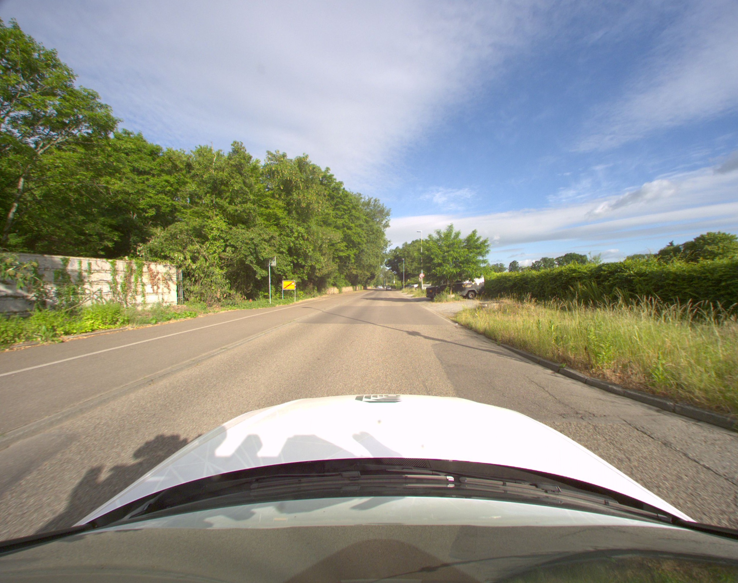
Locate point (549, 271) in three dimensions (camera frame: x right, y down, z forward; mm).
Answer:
(10813, -1110, 17001)

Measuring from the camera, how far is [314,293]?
32601mm

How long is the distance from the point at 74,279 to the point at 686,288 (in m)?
23.0

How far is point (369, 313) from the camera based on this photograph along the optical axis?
1416cm

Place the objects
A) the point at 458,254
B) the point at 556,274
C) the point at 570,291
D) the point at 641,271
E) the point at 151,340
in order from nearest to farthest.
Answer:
1. the point at 151,340
2. the point at 641,271
3. the point at 570,291
4. the point at 556,274
5. the point at 458,254

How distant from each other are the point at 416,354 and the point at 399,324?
4484 millimetres

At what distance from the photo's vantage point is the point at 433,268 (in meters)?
22.5

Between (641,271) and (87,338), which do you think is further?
(641,271)

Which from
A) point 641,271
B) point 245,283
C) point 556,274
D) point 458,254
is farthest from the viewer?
point 458,254

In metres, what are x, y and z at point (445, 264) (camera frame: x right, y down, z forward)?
(5.42, -1.92, 21.13)

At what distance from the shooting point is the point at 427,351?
20.4ft

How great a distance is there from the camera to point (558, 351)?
209 inches

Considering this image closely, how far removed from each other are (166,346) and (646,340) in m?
9.75

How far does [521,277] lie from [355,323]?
15.3 meters

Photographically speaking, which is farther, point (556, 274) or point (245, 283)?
point (245, 283)

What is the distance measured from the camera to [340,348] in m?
6.54

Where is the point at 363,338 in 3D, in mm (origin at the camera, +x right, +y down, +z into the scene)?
(-297, 1348, 7810)

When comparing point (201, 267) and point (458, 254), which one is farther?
point (458, 254)

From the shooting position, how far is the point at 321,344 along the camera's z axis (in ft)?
23.4

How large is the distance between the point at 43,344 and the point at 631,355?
12191mm

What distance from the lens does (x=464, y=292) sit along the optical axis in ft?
83.8

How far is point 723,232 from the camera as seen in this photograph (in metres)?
25.7

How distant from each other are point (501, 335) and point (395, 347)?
2.92 meters
